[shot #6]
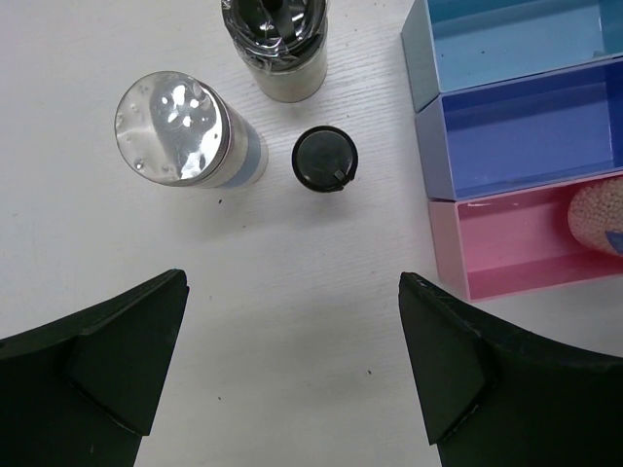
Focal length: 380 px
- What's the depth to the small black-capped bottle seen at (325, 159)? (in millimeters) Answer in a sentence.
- In this image, the depth of the small black-capped bottle seen at (325, 159) is roughly 236 mm.
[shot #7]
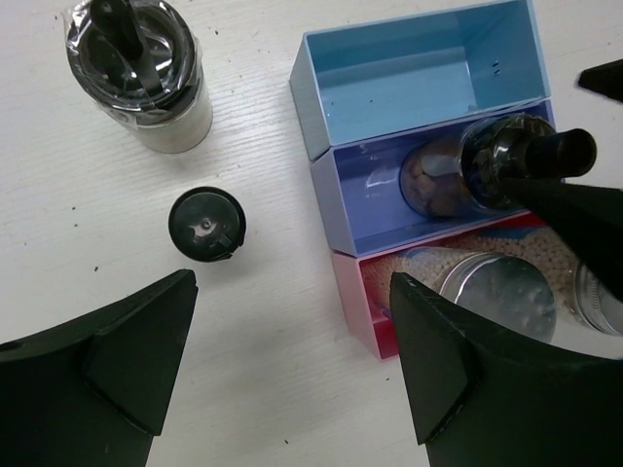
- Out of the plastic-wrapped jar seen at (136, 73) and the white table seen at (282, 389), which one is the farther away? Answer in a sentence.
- For the plastic-wrapped jar seen at (136, 73) versus the white table seen at (282, 389), the deeper object is the white table.
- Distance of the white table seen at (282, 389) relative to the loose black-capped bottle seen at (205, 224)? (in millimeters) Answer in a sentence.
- distance from the loose black-capped bottle seen at (205, 224) to the white table seen at (282, 389) is roughly 184 mm
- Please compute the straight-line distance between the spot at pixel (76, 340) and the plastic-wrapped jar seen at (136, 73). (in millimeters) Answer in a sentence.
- Going straight from the spot at pixel (76, 340) to the plastic-wrapped jar seen at (136, 73) covers 155 mm.
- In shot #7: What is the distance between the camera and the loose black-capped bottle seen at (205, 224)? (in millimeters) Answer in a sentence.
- The loose black-capped bottle seen at (205, 224) lies at roughly 204 mm from the camera.
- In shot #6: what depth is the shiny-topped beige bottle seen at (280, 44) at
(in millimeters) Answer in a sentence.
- Measured from the camera, the shiny-topped beige bottle seen at (280, 44) is 224 mm away.
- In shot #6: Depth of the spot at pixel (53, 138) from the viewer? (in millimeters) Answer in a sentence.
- The spot at pixel (53, 138) sits 347 mm from the camera.
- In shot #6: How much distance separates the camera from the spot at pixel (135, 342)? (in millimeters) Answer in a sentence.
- Measured from the camera, the spot at pixel (135, 342) is 108 mm away.
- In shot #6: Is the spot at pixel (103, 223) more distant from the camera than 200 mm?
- Yes
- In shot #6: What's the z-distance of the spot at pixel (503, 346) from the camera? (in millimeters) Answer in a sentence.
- The camera's distance to the spot at pixel (503, 346) comes out to 75 mm.
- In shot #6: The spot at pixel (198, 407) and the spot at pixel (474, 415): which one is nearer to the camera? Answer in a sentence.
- Of the spot at pixel (198, 407) and the spot at pixel (474, 415), the shallower in depth is the spot at pixel (474, 415).
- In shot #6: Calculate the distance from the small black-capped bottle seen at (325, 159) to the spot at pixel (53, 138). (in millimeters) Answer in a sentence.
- distance from the small black-capped bottle seen at (325, 159) to the spot at pixel (53, 138) is roughly 271 mm
